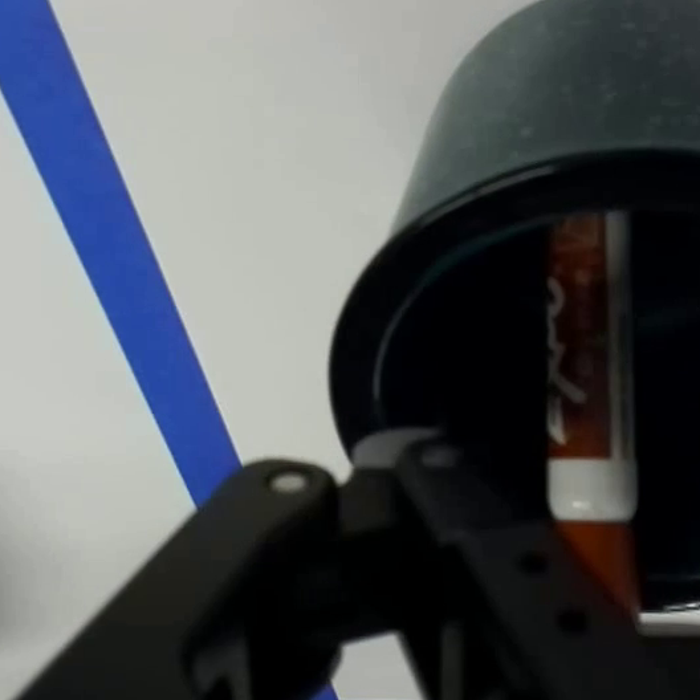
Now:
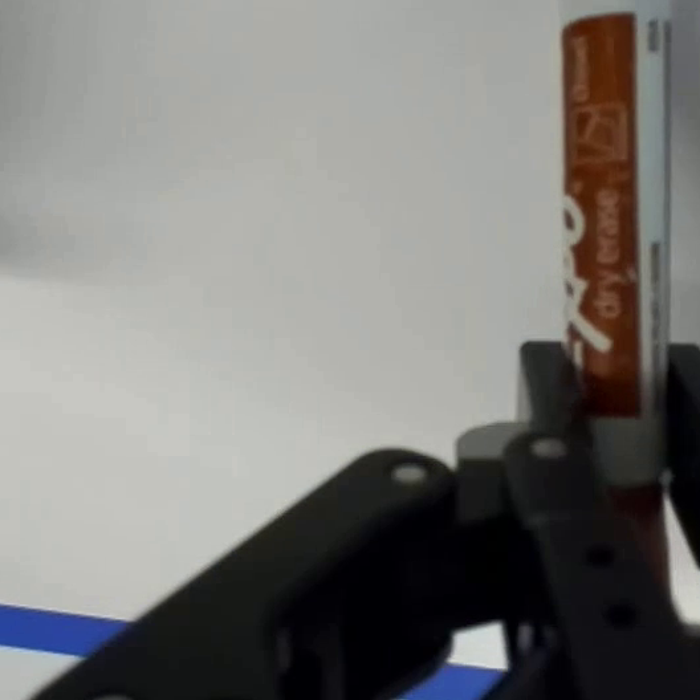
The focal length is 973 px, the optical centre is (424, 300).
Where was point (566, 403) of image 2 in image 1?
on the gripper
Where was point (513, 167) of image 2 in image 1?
out of view
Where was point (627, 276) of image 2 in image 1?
moved
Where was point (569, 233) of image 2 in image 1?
moved
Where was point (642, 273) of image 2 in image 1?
moved
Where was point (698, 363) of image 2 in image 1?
on the gripper
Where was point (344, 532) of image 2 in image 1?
on the gripper
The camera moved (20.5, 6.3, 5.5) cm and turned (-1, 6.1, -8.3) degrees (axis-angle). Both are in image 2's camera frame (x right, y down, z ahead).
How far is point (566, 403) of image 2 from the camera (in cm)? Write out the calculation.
In image 1: it moves with the camera, so can't triangulate
Depth ≈ 14.2 cm
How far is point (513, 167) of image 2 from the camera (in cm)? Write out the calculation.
In image 1: out of view, so can't triangulate
Depth ≈ 19.7 cm
